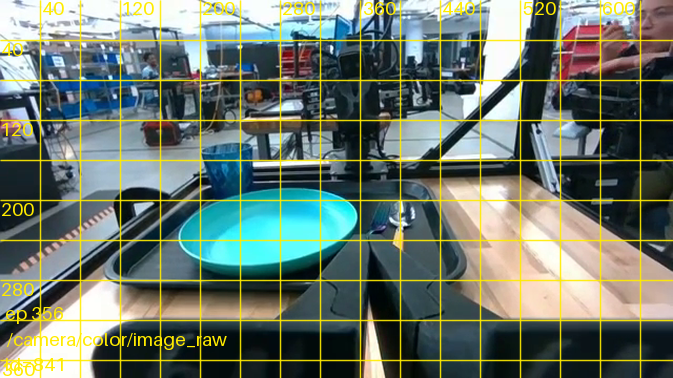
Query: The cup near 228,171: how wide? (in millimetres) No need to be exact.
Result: 81 mm
